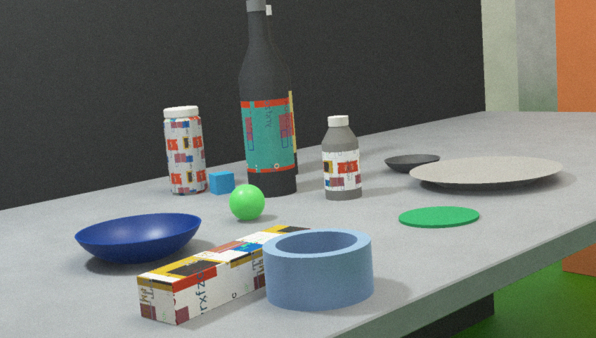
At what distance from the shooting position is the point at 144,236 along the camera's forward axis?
0.923 metres

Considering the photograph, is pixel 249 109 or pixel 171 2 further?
pixel 171 2

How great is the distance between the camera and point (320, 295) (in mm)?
642

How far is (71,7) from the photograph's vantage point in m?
1.296

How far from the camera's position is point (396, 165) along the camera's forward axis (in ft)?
4.074

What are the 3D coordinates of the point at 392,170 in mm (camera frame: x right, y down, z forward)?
(165, 2, 1304)

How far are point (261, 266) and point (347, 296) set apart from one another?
107 mm

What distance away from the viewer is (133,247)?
803 mm

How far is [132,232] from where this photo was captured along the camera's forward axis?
3.039 feet

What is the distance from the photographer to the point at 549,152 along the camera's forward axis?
134.7 cm

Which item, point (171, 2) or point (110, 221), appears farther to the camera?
point (171, 2)

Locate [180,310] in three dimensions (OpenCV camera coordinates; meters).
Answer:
(-0.101, 0.122, 0.641)

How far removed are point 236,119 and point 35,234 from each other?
59.9cm

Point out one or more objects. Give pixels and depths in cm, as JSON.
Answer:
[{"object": "jar", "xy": [185, 151], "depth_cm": 121.2}, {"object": "coaster", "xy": [438, 217], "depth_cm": 92.3}]

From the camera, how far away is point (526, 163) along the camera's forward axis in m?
1.179

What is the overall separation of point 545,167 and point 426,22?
0.892 metres

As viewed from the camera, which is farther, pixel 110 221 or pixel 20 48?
pixel 20 48

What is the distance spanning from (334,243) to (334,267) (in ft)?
0.269
